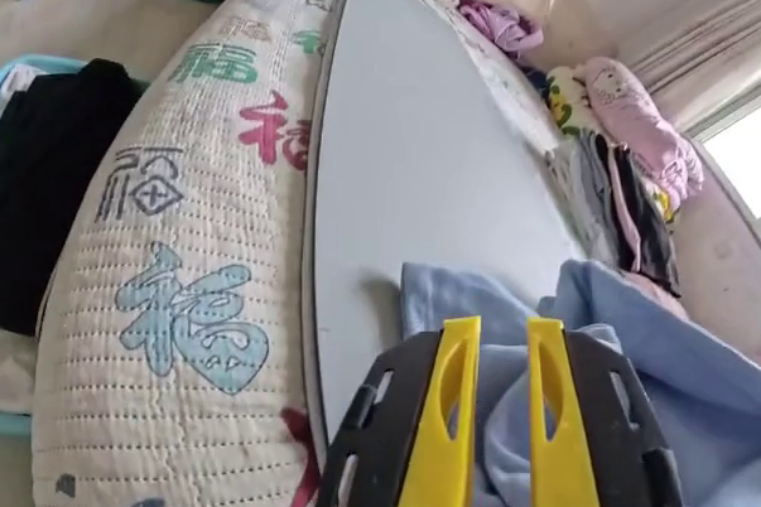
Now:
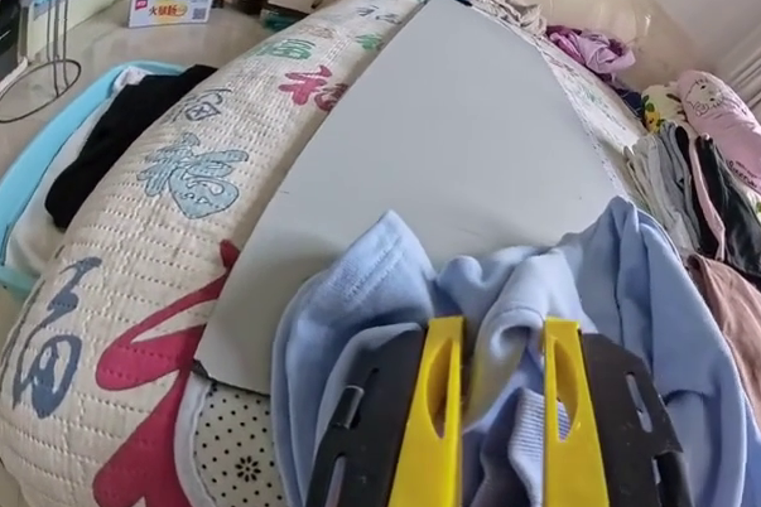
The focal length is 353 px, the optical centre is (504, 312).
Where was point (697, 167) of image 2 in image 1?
[616, 178]
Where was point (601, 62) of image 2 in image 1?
[510, 40]
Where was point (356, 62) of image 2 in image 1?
[305, 79]
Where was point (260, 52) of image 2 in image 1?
[196, 69]
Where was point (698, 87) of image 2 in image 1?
[605, 75]
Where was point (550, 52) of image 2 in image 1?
[464, 29]
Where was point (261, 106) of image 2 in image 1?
[230, 177]
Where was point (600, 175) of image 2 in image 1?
[536, 196]
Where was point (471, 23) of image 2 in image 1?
[394, 2]
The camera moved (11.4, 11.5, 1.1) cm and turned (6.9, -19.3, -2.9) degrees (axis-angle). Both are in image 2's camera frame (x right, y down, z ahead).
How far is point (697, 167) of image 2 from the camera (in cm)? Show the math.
In image 1: (616, 178)
Lens distortion: too large to triangulate
Estimated depth ≈ 71.1 cm
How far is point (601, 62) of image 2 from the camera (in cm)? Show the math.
In image 1: (510, 40)
Lens distortion: too large to triangulate
Estimated depth ≈ 162.6 cm
